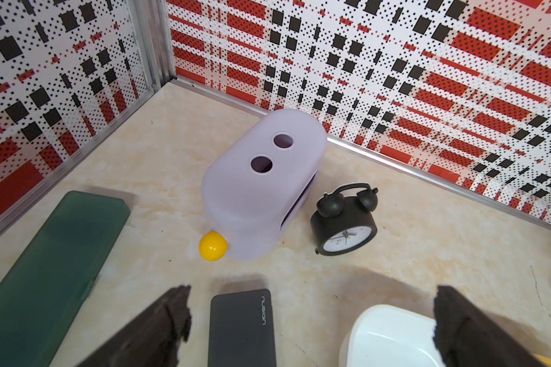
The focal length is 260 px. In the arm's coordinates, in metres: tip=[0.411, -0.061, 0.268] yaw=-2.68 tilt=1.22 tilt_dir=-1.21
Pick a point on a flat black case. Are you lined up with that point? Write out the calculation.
Flat black case: at (242, 337)
Spot straight below the gripper: (246, 365)
Offset right in the image ≈ -0.008 m
Offset up in the image ≈ 0.022 m
Image right, in the arm's axes = (cos(yaw), sin(yaw)) = (cos(-2.68), sin(-2.68)) = (-0.895, -0.445)
Image up, in the arm's axes = (-sin(yaw), cos(yaw)) = (0.445, -0.895)
Move = offset right × image right + offset up × image up = -0.008 × (-0.895, -0.445) + 0.022 × (0.445, -0.895) = (0.017, -0.016) m
Goal = tip + move = (0.411, -0.061) + (0.017, -0.016) = (0.428, -0.077) m
Length of the move = √(0.017² + (-0.016)²) = 0.023 m
Lined up (within 0.02 m)? 0.023 ≥ 0.02, so no
